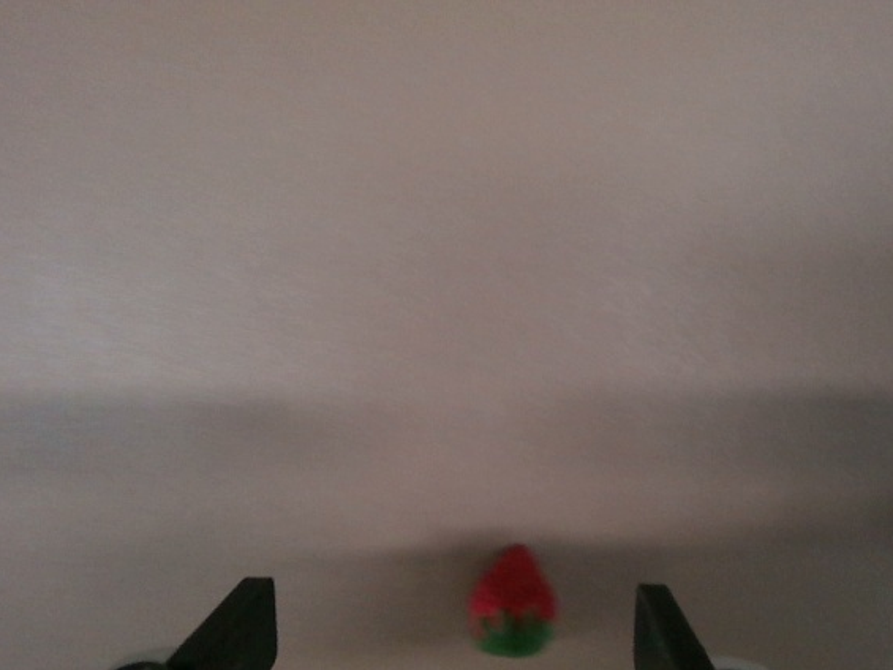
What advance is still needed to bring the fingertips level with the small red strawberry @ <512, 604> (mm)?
~52 millimetres.
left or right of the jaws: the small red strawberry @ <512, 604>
Right.
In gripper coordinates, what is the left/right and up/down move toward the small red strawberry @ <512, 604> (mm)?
Right: 17 millimetres / down: 20 millimetres.
